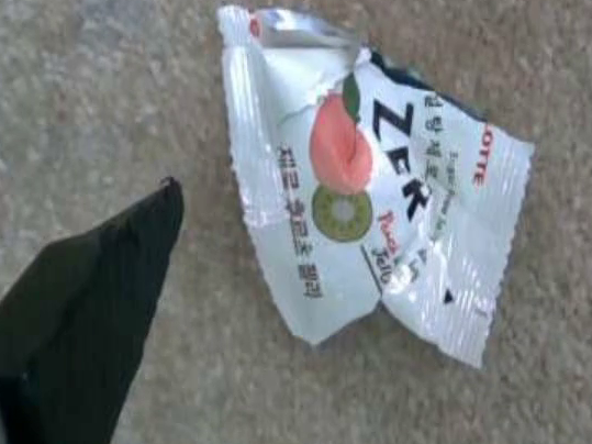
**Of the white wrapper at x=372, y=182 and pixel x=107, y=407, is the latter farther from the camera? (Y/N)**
N

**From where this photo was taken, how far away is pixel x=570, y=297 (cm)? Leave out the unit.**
14.3

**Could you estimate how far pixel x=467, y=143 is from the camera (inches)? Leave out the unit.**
5.4

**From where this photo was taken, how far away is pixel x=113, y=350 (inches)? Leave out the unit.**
3.9

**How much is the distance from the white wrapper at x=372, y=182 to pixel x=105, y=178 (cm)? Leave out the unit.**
8.1

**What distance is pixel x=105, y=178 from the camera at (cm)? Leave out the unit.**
16.5

